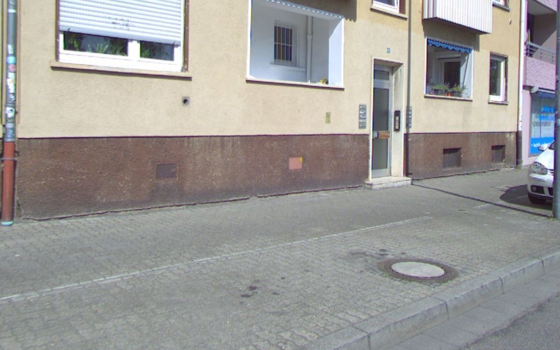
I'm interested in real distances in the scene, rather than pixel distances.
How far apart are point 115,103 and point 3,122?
1387 millimetres

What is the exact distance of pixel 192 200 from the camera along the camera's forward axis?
7799 mm

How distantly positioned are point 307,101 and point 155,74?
10.6 ft

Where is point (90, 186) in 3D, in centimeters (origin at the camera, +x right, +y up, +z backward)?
(-245, -14, -661)

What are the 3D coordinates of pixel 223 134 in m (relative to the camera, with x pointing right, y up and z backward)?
(-0.90, 0.62, -8.11)

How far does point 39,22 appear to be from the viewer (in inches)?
233

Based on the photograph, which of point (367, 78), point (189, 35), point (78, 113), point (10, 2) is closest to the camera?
point (10, 2)

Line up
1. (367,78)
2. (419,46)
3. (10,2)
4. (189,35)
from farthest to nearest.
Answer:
(419,46), (367,78), (189,35), (10,2)

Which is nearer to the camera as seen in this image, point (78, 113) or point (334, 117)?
point (78, 113)

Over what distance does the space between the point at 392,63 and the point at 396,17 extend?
999 mm

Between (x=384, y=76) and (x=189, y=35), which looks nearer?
(x=189, y=35)

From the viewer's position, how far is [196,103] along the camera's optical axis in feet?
25.2

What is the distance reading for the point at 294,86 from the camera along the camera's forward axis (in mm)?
9106

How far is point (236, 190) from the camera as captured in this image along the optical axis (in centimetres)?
835

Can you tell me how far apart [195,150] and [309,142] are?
257cm

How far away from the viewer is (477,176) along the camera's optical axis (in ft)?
44.5

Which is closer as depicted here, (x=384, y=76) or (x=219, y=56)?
(x=219, y=56)

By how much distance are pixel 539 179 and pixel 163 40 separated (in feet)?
22.3

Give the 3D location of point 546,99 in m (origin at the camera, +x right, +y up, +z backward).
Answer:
(9.87, 2.70, -19.17)

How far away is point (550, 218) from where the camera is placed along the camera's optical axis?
8161mm

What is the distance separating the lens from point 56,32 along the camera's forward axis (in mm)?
6081

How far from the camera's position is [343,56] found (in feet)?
32.9

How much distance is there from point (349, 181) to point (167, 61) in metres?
4.69
